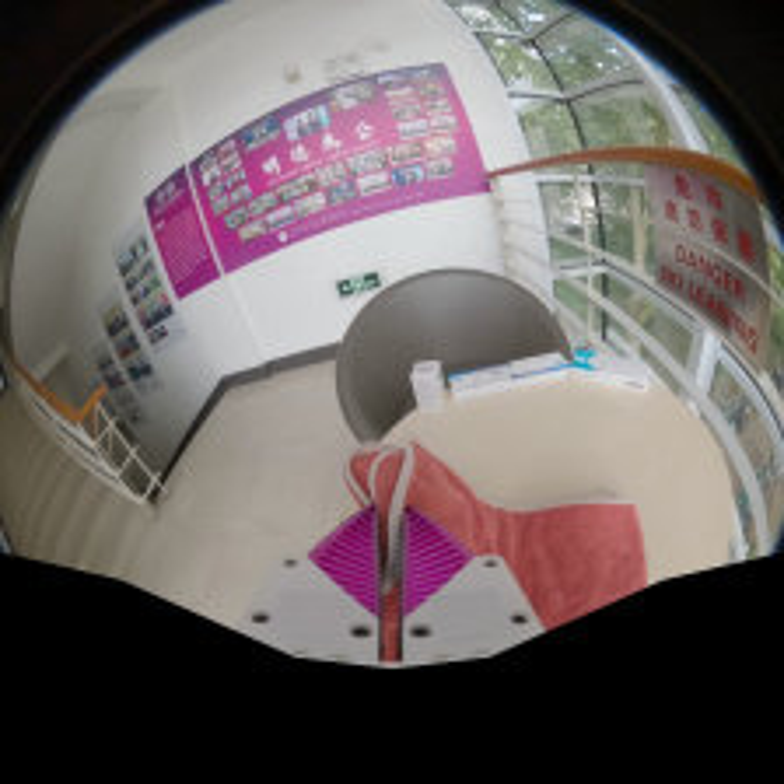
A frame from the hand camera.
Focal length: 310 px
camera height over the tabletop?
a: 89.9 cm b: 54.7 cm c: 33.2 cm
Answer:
c
